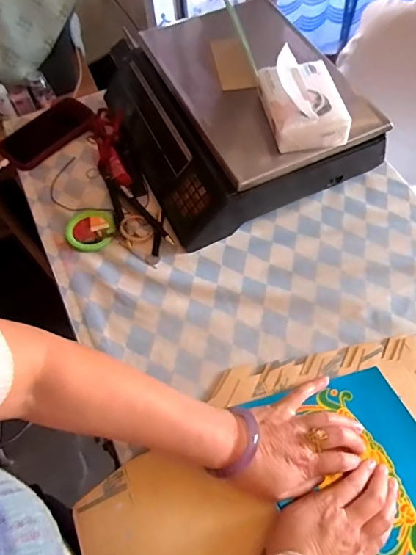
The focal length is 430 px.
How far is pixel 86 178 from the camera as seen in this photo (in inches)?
26.47

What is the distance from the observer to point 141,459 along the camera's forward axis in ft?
1.521

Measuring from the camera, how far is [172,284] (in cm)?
57.2

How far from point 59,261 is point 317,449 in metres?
0.406

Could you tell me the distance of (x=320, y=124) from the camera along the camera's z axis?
20.08 inches

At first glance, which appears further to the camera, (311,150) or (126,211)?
(126,211)

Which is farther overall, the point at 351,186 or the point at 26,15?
the point at 26,15

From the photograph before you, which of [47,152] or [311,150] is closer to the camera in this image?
[311,150]

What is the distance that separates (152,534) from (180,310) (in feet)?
0.802

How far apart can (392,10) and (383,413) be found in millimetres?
768

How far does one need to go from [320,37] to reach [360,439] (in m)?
2.013

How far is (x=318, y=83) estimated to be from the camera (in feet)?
1.760

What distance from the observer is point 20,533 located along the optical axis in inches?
9.28

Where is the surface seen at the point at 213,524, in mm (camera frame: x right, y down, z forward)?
(6, 246, 431)

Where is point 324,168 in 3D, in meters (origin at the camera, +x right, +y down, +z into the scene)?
(0.157, -0.147, 0.569)

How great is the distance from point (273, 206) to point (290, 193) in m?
0.029

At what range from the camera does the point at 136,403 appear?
389 millimetres

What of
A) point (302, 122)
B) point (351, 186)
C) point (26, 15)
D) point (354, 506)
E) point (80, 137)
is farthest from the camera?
point (26, 15)

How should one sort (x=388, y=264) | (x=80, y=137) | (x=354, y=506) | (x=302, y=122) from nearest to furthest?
(x=354, y=506) → (x=302, y=122) → (x=388, y=264) → (x=80, y=137)

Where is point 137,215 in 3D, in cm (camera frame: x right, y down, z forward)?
(-10.3, -9.1, 63.0)

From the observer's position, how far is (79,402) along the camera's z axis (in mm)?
371

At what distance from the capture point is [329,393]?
0.489 m

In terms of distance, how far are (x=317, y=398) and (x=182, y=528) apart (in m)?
0.196
